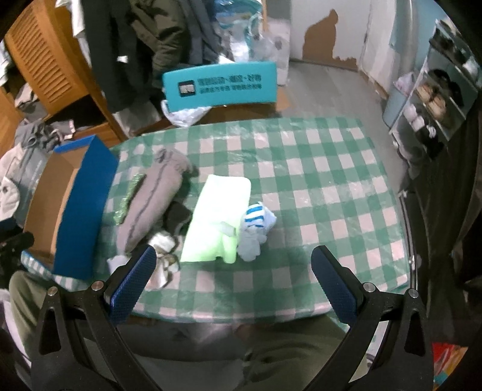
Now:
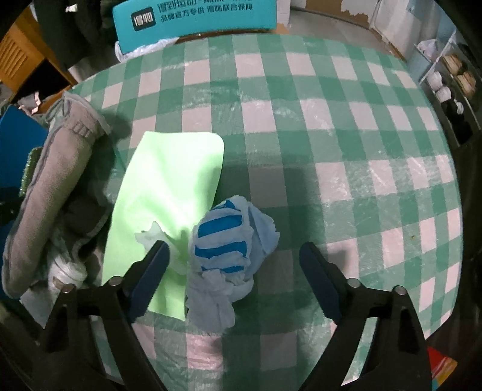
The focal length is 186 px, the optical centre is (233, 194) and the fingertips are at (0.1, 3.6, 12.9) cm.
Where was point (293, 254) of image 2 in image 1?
[284, 230]
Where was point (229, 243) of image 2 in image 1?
[258, 215]
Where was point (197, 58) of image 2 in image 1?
[233, 134]
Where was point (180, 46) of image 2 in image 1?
[223, 125]
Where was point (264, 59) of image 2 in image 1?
[269, 136]
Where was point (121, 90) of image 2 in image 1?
[187, 146]
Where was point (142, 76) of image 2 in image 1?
[201, 141]
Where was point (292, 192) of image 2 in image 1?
[282, 204]
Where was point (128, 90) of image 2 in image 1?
[192, 148]
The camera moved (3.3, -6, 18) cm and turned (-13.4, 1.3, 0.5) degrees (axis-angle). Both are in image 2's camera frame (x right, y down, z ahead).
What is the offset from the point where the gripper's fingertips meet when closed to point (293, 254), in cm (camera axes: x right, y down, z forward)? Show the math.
Match in image 1: (284, 230)
Lens distortion: small
Without the rotation = (284, 230) rotated by (13.4, -1.3, -0.5) degrees = (279, 186)
Parallax in y = 186 - 254 = -68 px
Pixels from centre = 186 - 194 = -8 px
Depth = (focal length * move down - pixels from centre * move ahead) / parallax = (186 * (-6) - (-8) * 18) / (-68) = (-1116 - (-144)) / (-68) = -972 / (-68) = 14.3 cm
Right of the camera ≈ 5.0 cm
Down from the camera ≈ 5.0 cm
Offset = (right, down, depth) - fingertips = (5.0, 5.0, 14.3) - (0.1, 3.6, 12.9) = (4.9, 1.4, 1.4) cm
Is that point where the fingertips would close? maybe
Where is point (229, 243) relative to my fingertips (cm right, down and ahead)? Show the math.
Match in image 1: (258, 215)
Lens distortion: small
Without the rotation = (258, 215) rotated by (13.4, -1.3, -0.5) degrees = (254, 171)
Parallax in y = 171 - 243 = -72 px
Pixels from centre = 171 - 194 = -23 px
Depth = (focal length * move down - pixels from centre * move ahead) / parallax = (186 * (-6) - (-23) * 18) / (-72) = (-1116 - (-414)) / (-72) = -702 / (-72) = 9.8 cm
Right of the camera = (x - centre x) * depth / focal length = (229 - 233) * 9.8 / 186 = -0.2 cm
Down from the camera = (y - centre y) * depth / focal length = (243 - 194) * 9.8 / 186 = 2.6 cm
Offset = (right, down, depth) - fingertips = (-0.2, 2.6, 9.8) - (0.1, 3.6, 12.9) = (-0.3, -1.0, -3.1) cm
Is that point where the fingertips would close? maybe
